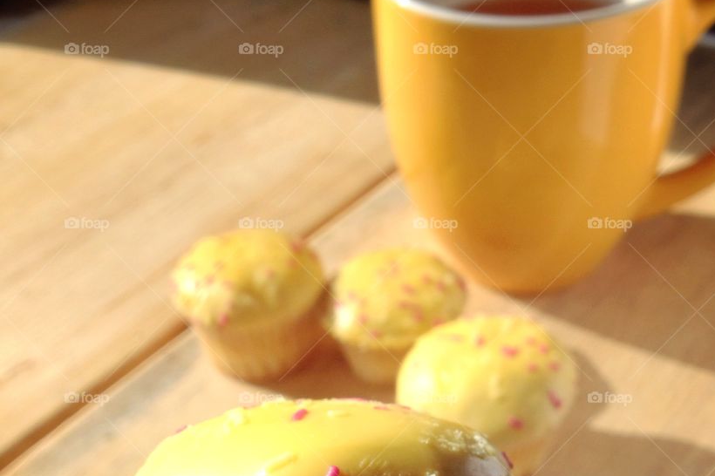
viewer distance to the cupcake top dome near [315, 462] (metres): 0.164
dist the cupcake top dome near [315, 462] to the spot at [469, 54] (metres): 0.092
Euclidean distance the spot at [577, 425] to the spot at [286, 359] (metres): 0.051
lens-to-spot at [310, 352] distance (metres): 0.250
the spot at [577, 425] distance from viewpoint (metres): 0.238
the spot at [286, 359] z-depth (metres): 0.246
